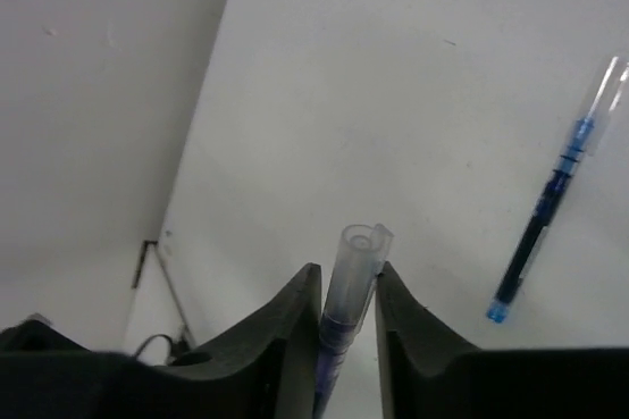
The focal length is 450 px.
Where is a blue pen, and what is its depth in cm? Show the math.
Pixel: (588, 128)
Edges: (491, 318), (624, 58)
Span in the image = sqrt((624 - 491)^2 + (318 - 58)^2) = 292 px
Actual span ≈ 14.3 cm
Depth = focal length * actual span / span in the image = 450 * 14.3 / 292 = 22.0 cm
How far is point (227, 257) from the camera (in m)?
0.499
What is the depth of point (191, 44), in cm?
61.0
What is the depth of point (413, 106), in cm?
30.3
